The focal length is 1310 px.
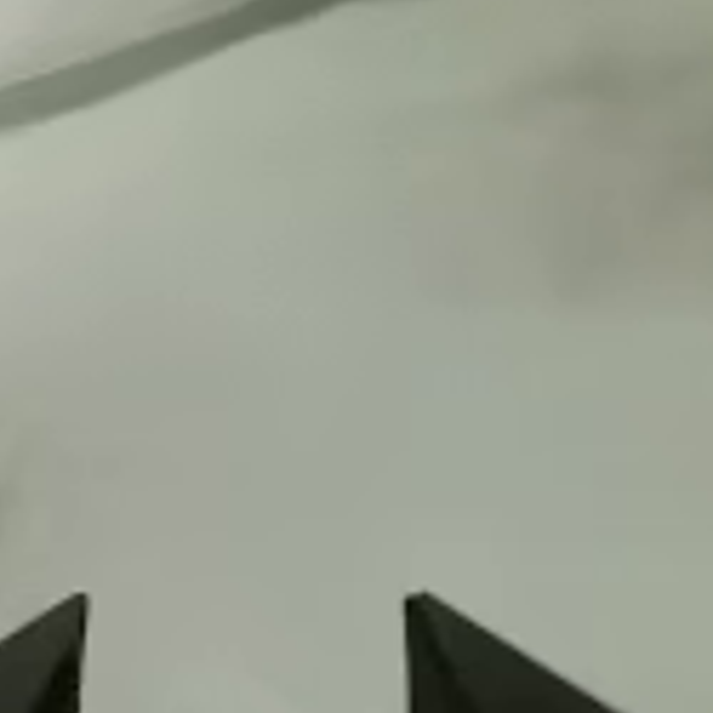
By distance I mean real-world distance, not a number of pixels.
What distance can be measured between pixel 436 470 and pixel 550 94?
8.2 cm

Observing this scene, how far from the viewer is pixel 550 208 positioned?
0.776 feet

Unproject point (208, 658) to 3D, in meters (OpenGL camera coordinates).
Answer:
(-0.039, -0.081, -0.345)

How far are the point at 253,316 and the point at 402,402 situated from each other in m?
0.044

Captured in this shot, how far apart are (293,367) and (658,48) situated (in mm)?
111

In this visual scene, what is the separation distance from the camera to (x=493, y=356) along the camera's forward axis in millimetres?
254

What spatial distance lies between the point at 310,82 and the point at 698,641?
0.131 meters

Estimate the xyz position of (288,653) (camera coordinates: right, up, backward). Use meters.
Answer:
(-0.017, -0.074, -0.322)

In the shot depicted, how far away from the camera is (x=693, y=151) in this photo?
21.6cm

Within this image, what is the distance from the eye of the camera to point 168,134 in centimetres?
29.8

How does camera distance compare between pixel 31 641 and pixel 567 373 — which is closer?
pixel 31 641

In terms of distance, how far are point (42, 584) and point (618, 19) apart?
25.4 centimetres

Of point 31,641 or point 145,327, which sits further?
point 145,327

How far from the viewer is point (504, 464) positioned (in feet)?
0.851

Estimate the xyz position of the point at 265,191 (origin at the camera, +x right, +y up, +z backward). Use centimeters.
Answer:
(-2.0, 3.6, -28.3)

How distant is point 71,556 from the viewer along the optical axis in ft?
1.236

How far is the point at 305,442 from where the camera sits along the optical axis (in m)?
0.296

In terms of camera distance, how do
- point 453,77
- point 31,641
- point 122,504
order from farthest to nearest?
point 122,504, point 453,77, point 31,641

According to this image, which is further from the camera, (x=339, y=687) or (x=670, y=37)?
(x=339, y=687)

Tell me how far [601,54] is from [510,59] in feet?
0.059

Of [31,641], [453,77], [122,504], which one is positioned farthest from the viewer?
[122,504]

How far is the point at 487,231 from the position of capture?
0.812ft

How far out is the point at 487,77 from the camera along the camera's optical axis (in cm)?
23.8
